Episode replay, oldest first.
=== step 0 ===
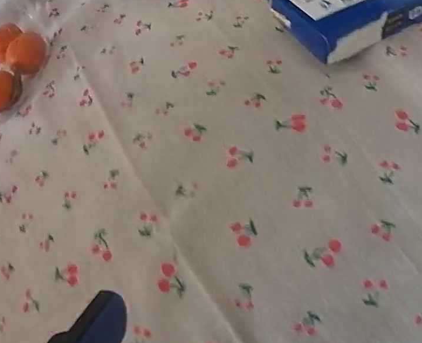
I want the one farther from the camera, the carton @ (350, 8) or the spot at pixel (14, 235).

spot at pixel (14, 235)

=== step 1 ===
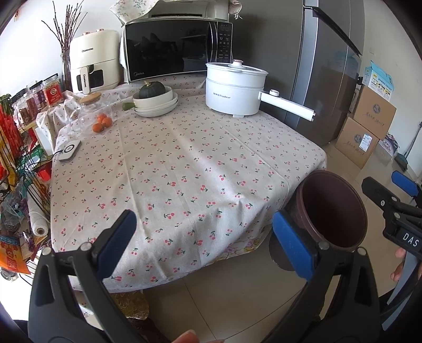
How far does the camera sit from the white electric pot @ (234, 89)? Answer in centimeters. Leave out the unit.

48.6

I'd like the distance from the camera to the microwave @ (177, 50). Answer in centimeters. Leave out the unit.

51.4

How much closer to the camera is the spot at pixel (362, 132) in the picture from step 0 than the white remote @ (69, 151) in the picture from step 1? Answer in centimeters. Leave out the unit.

18.7

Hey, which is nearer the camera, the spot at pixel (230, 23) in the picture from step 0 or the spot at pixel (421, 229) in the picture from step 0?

spot at pixel (421, 229) in the picture from step 0

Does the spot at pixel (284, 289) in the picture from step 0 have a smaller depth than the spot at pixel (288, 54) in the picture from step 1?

yes

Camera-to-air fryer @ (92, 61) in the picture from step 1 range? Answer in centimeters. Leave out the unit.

43.8

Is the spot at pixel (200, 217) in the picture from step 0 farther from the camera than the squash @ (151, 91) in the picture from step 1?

no

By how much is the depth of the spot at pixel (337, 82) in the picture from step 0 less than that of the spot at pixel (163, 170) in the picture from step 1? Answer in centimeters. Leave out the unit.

15.4

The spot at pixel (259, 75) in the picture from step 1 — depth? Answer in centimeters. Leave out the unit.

45.9

